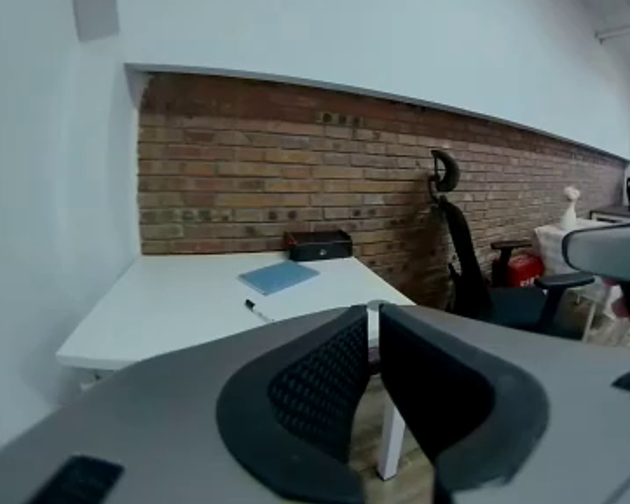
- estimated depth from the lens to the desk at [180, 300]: 697 millimeters
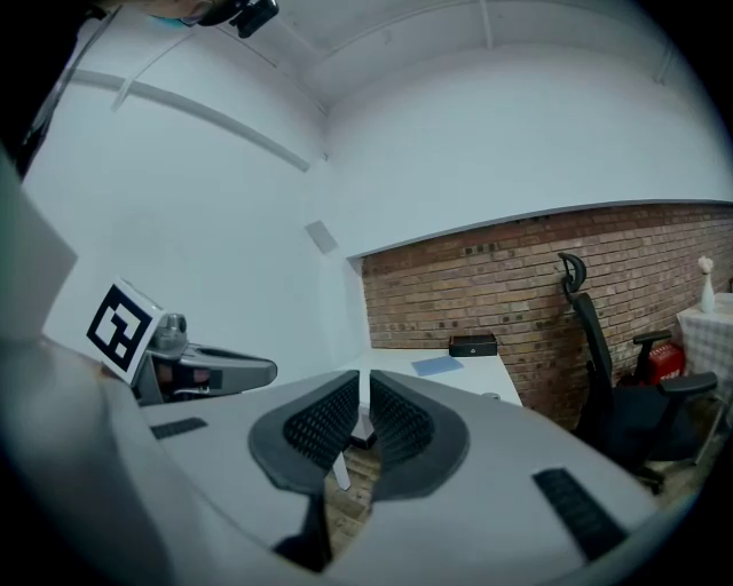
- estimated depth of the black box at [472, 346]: 765 millimeters
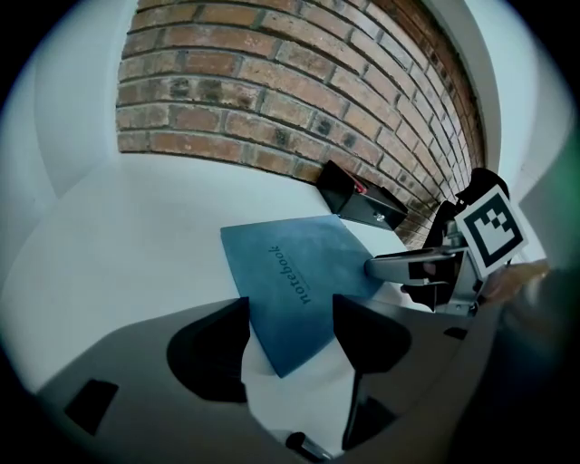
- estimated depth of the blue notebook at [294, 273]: 122 millimeters
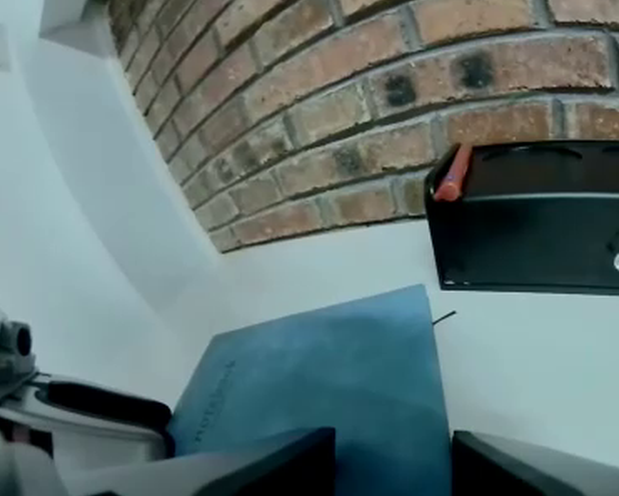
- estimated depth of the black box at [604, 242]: 78 millimeters
